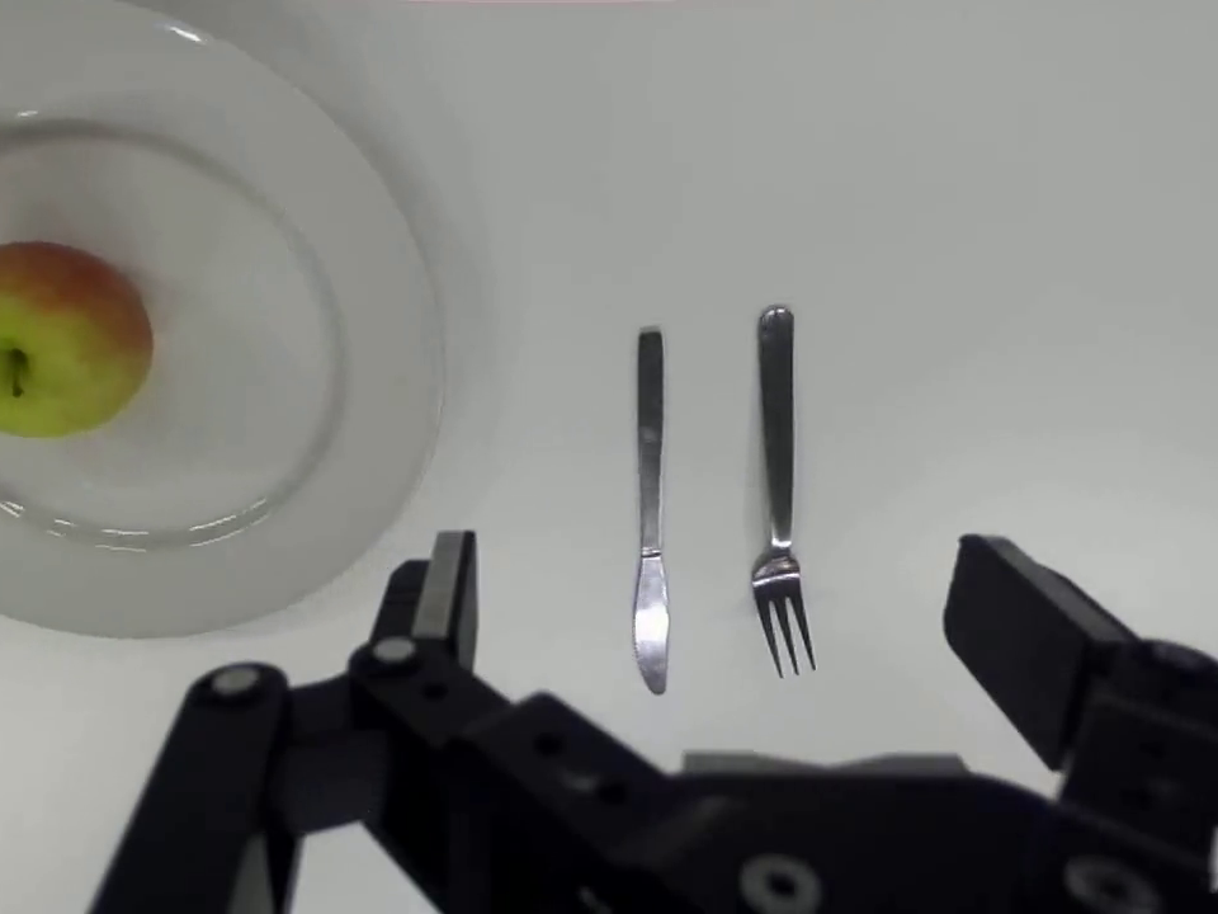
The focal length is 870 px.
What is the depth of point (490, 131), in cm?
33.4
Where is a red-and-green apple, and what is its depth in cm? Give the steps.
Location: (34, 321)
Opposite edges: (35, 241), (35, 437)
Size in pixels = 437 - 241 = 196 px
True size: about 6.5 cm
Distance from the camera = focal length * true size / size in pixels = 870 * 6.5 / 196 = 28.9 cm
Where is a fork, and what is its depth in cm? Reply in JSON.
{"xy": [779, 594], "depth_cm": 44.2}
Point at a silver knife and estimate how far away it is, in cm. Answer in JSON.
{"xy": [648, 351], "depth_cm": 37.9}
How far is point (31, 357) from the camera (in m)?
0.282
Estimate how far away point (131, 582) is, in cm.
38.5
